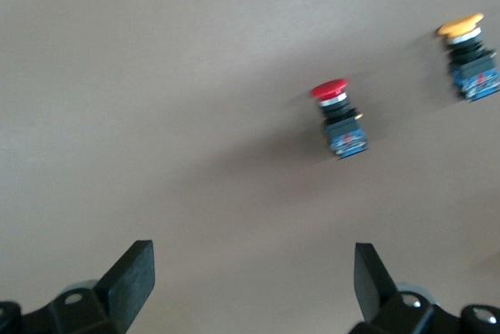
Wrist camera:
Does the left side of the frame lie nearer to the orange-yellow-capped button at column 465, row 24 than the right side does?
no
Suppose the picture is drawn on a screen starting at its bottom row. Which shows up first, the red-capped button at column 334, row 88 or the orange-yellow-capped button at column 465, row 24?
the red-capped button
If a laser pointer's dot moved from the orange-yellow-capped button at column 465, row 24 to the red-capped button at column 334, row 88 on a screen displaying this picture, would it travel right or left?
left
